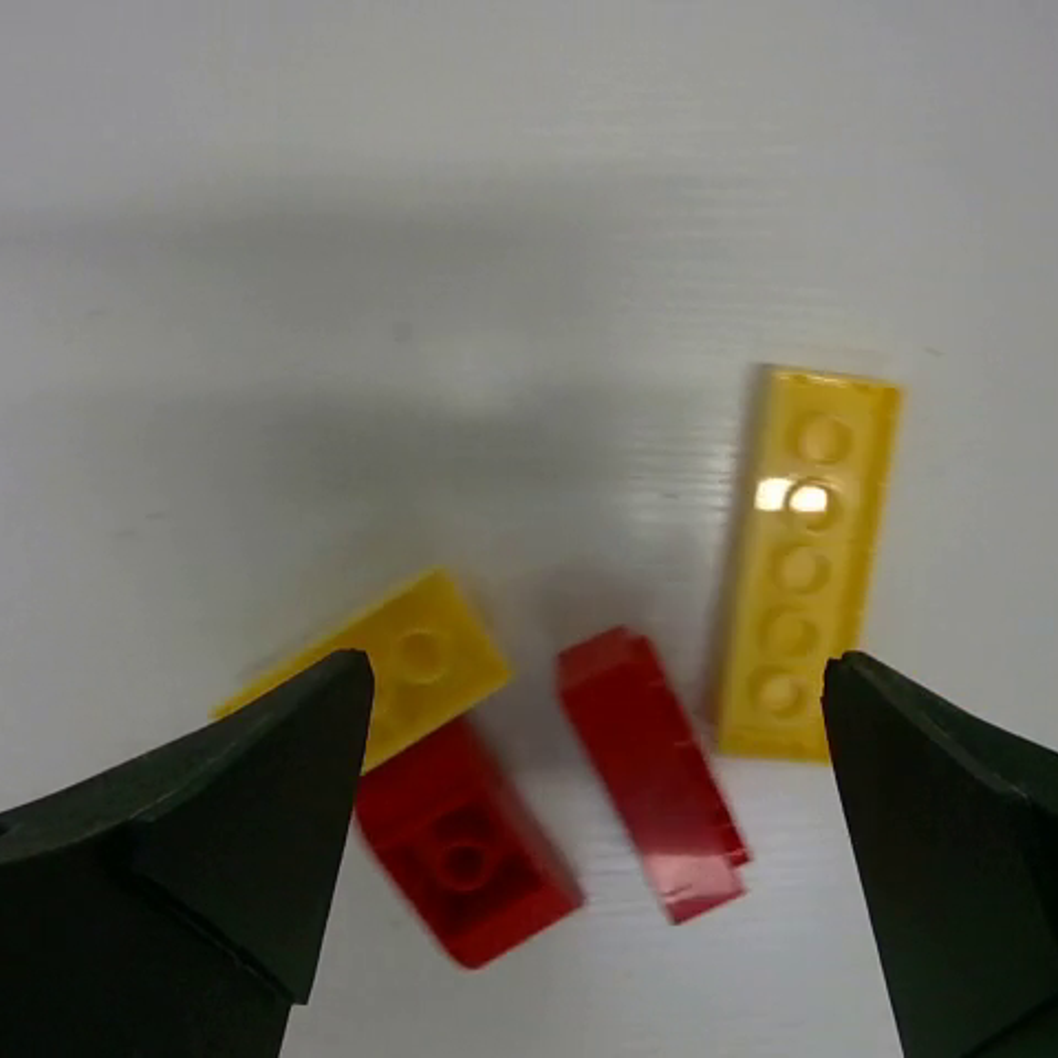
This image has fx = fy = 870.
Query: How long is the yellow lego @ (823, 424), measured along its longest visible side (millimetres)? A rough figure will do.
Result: About 97 mm
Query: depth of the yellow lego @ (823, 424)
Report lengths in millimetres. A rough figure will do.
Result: About 212 mm
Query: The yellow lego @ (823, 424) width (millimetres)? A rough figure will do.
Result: About 33 mm
